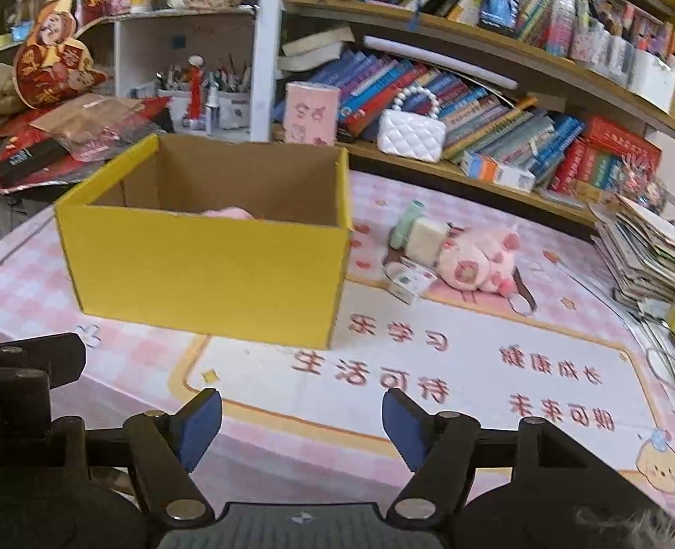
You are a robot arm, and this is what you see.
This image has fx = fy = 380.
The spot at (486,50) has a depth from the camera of 658mm.
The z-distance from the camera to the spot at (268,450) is 252mm.
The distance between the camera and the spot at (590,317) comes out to 466mm.
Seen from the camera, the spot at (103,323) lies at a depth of 315mm.
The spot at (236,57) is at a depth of 928mm.
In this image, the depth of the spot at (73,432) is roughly 68mm.
